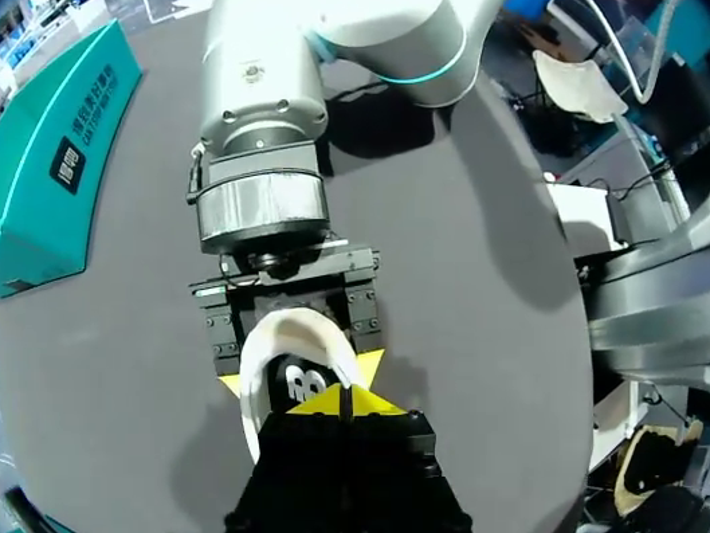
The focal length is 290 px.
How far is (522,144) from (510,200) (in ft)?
0.402

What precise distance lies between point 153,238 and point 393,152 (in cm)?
28.0

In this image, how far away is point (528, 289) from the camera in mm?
281

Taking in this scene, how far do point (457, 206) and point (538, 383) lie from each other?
0.224m

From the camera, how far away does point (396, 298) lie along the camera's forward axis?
260 millimetres

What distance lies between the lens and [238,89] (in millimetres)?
144

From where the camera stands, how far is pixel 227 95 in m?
0.143

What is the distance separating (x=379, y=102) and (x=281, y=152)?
0.232 meters

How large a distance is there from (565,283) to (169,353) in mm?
455

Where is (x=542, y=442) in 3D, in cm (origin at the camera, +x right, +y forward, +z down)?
(22.4, 23.3, 20.5)

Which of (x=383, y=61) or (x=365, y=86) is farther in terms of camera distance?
(x=365, y=86)

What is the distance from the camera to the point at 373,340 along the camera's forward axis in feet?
0.633

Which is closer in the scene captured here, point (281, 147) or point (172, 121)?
point (281, 147)

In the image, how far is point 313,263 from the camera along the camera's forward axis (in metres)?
0.179

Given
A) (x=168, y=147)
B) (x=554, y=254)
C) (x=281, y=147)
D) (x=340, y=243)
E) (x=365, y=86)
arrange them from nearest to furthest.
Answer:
1. (x=281, y=147)
2. (x=340, y=243)
3. (x=168, y=147)
4. (x=554, y=254)
5. (x=365, y=86)

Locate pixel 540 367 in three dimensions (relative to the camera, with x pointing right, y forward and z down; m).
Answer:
(0.211, 0.258, 0.112)

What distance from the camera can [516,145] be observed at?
1.118 ft

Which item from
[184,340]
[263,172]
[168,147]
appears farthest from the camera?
[168,147]

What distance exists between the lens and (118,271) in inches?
9.02

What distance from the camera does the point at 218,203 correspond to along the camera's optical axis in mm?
110

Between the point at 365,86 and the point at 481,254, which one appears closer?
the point at 481,254

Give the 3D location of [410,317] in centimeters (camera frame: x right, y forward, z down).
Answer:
(5.1, 25.7, 4.7)

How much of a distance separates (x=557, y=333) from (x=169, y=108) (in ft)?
1.931
